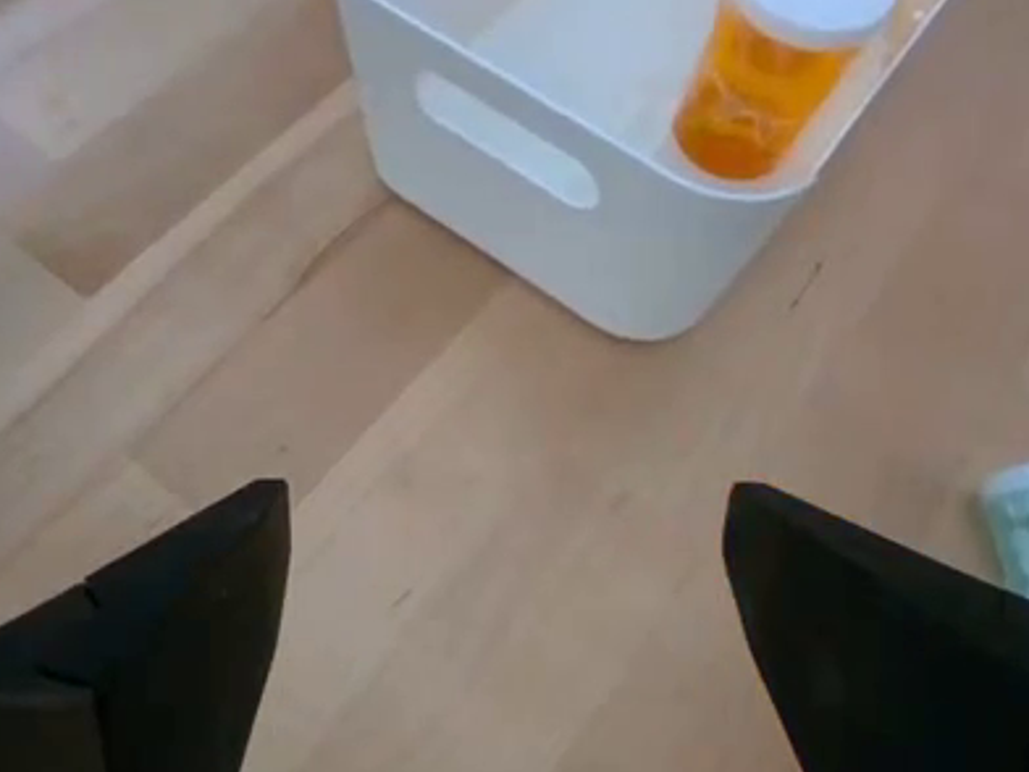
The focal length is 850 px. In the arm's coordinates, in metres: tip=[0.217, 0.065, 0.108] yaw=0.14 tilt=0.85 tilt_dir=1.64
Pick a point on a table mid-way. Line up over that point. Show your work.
Table mid-way: at (500, 510)
Where the gripper would land: (435, 687)
Error right in the picture: about 0.018 m
Error up in the picture: about 0.047 m
Picture right, in the arm's axes = (cos(yaw), sin(yaw)) = (cos(0.14), sin(0.14)) = (0.990, 0.140)
Picture up, in the arm's axes = (-sin(yaw), cos(yaw)) = (-0.140, 0.990)
Move = error right * picture right + error up * picture up = 0.018 * (0.990, 0.140) + 0.047 * (-0.140, 0.990) = (0.011, 0.049) m
Target = tip + move = (0.217, 0.065) + (0.011, 0.049) = (0.228, 0.114) m
Distance to move = sqrt(0.011^2 + 0.049^2) = 0.050 m
Lined up before moving (within 0.02 m)? 0.050 >= 0.02, so no
